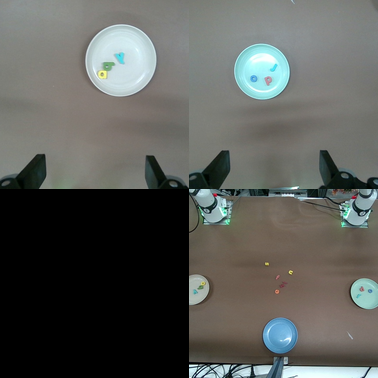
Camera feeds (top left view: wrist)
For a straight-on approach to the beige plate near <135, 77>, what lateral and vertical repositioning does the gripper need first? (in m) Answer in a sentence.
Jog 0.095 metres to the right and 0.080 metres up.
Give the along-axis distance from the fingertip plane to the beige plate near <135, 77>. (in m) Tell me briefly.
Approx. 0.352 metres.
